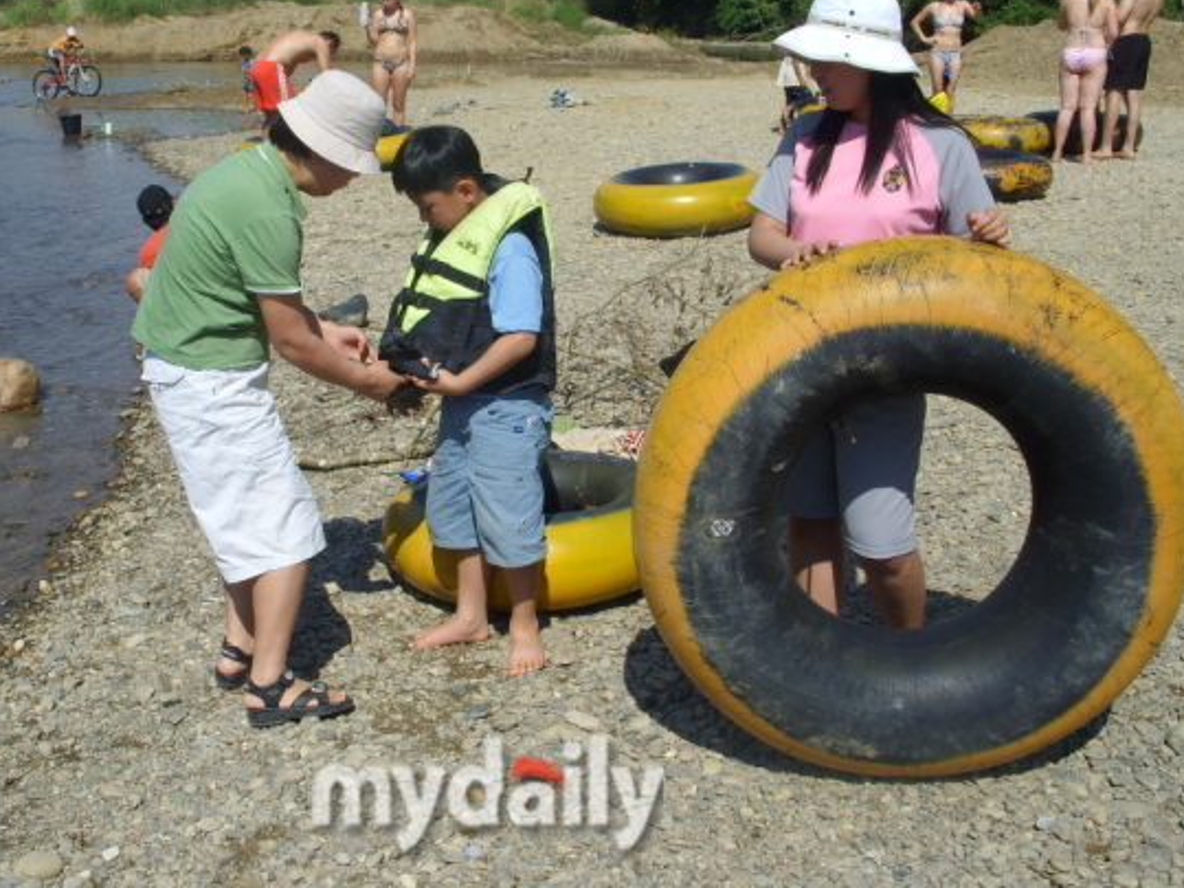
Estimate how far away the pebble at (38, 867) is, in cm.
330.7
